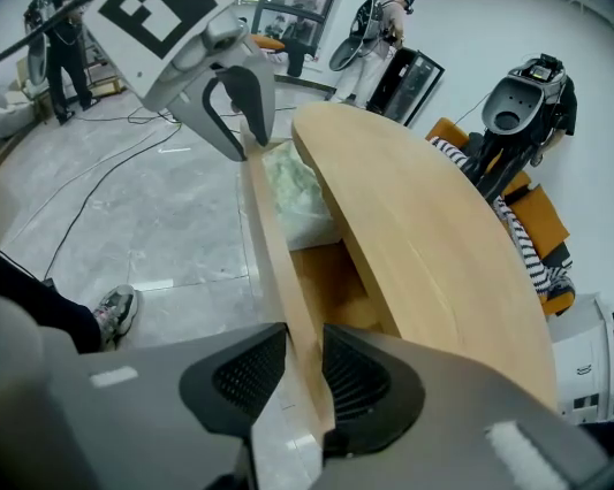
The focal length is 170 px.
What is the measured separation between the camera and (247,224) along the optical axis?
1.971 ft

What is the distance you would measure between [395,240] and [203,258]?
21.30 inches

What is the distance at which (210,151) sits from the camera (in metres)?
0.742

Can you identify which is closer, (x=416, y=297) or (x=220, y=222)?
(x=416, y=297)

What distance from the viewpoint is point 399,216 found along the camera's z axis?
151mm

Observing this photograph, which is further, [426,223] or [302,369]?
[426,223]

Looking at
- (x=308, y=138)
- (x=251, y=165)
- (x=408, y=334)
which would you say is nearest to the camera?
(x=408, y=334)

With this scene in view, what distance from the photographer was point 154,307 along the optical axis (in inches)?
15.19

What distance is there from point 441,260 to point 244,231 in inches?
22.26

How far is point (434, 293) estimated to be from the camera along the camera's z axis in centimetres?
11.7

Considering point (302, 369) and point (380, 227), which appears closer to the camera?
point (302, 369)

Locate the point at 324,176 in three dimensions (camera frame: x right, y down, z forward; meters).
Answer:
(0.016, -0.062, 0.150)

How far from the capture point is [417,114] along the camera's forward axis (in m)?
1.654

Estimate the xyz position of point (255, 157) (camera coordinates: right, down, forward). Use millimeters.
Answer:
(-55, -94, 168)

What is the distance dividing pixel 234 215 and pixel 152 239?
29.9 cm

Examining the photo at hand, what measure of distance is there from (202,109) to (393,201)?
0.642 feet

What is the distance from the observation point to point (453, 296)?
0.397 ft

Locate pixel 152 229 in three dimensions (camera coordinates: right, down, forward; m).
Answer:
(-0.536, -0.050, 0.484)

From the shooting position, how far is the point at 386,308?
0.103 m

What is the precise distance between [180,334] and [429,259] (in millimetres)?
558

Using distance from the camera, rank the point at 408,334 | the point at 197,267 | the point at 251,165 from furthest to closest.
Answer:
the point at 197,267 > the point at 251,165 > the point at 408,334

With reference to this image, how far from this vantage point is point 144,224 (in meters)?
0.480
